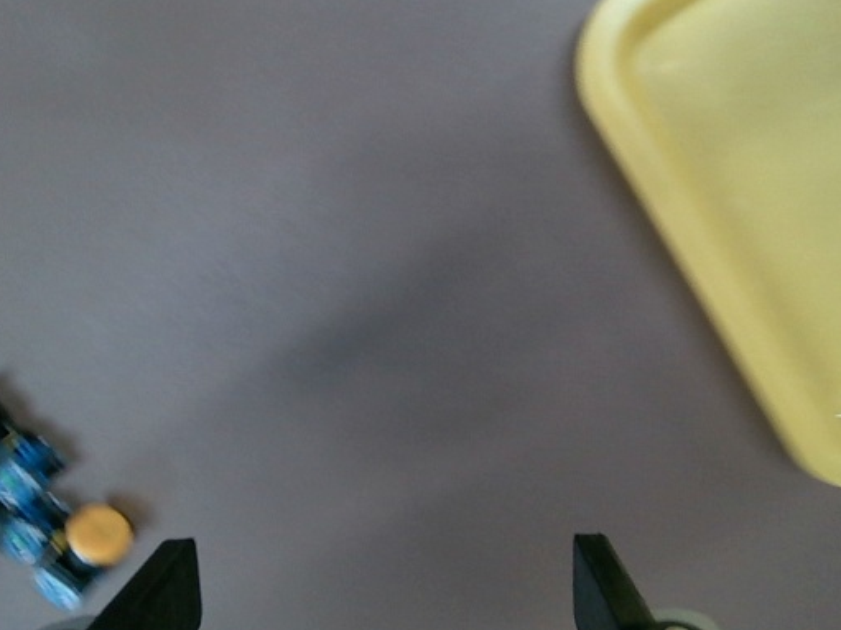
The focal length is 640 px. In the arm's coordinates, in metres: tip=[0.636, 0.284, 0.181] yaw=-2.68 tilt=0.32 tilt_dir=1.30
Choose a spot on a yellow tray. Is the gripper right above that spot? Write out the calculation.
Yellow tray: at (766, 66)
Going straight down, the gripper lands at: (479, 310)
Offset right in the picture ≈ 0.122 m
Offset up in the picture ≈ 0.117 m
Picture right, in the arm's axes = (cos(yaw), sin(yaw)) = (cos(-2.68), sin(-2.68)) = (-0.895, -0.445)
Picture up, in the arm's axes = (-sin(yaw), cos(yaw)) = (0.445, -0.895)
Move = offset right × picture right + offset up × picture up = 0.122 × (-0.895, -0.445) + 0.117 × (0.445, -0.895) = (-0.057, -0.159) m
Target = tip + move = (0.636, 0.284) + (-0.057, -0.159) = (0.579, 0.125) m
Distance to move = √((-0.057)² + (-0.159)²) = 0.169 m
Lined up (within 0.02 m)? 0.169 ≥ 0.02, so no
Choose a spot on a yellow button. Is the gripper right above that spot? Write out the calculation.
Yellow button: at (97, 530)
Going straight down, the gripper lands at: (479, 310)
Offset right in the picture ≈ -0.244 m
Offset up in the picture ≈ -0.161 m
Picture right, in the arm's axes = (cos(yaw), sin(yaw)) = (cos(-2.68), sin(-2.68)) = (-0.895, -0.445)
Picture up, in the arm's axes = (-sin(yaw), cos(yaw)) = (0.445, -0.895)
Move = offset right × picture right + offset up × picture up = -0.244 × (-0.895, -0.445) + (-0.161) × (0.445, -0.895) = (0.147, 0.253) m
Target = tip + move = (0.636, 0.284) + (0.147, 0.253) = (0.783, 0.537) m
Distance to move = √(0.147² + 0.253²) = 0.293 m
Lined up (within 0.02 m)? 0.293 ≥ 0.02, so no
